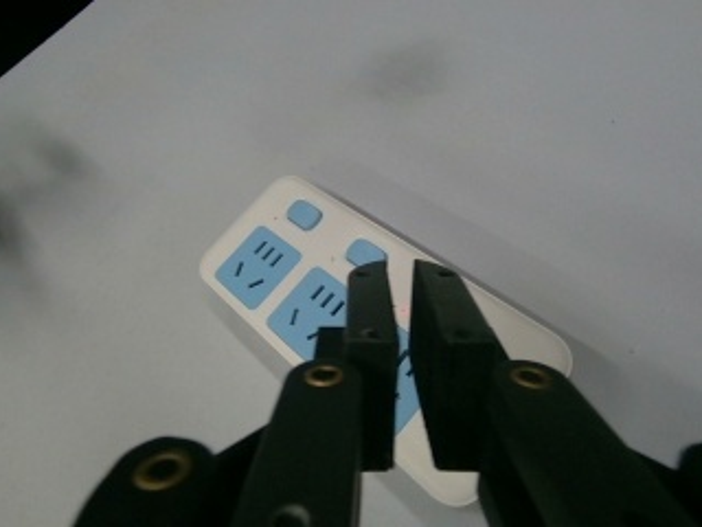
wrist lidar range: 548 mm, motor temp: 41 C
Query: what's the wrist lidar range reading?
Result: The wrist lidar range reads 548 mm.
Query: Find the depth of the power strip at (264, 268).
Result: Looking through the camera, the power strip at (264, 268) is about 221 mm away.
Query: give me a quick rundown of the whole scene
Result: A white power strip with blue socket panels and blue buttons lies at an angle on a plain light grey surface. Two black gripper fingers with brass-coloured inserts reach in from the bottom and hide part of it. There are some blurry dark smudges at the left and top, and a black area in the top left corner.
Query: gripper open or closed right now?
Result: The gripper is nearly closed, with only a narrow gap between the fingers.
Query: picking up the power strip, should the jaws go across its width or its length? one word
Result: Width
